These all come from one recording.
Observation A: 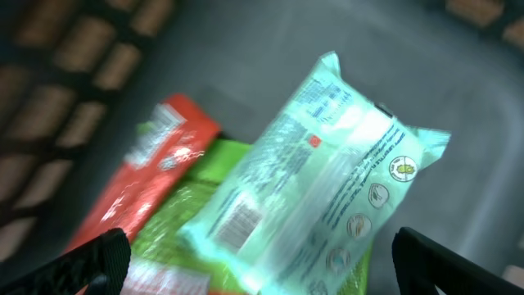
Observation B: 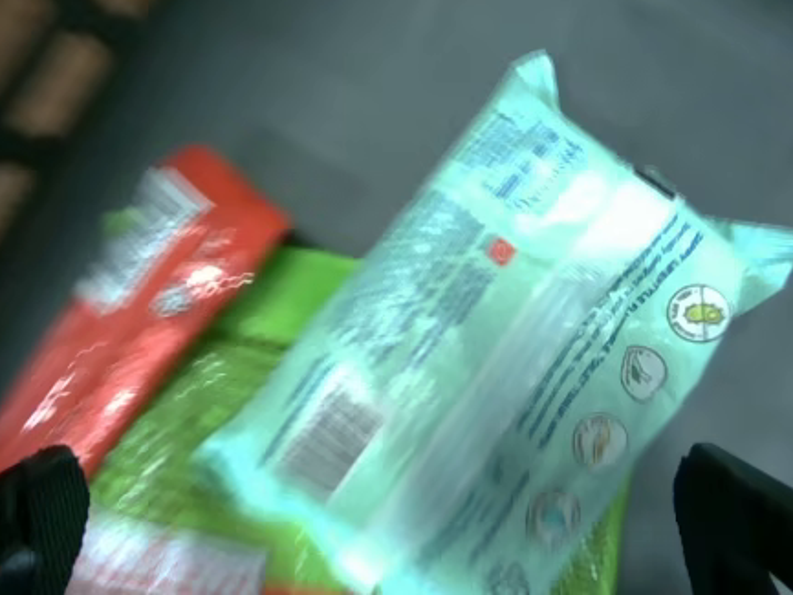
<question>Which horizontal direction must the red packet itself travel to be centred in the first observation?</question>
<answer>Right.</answer>
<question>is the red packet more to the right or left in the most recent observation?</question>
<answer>Left.</answer>
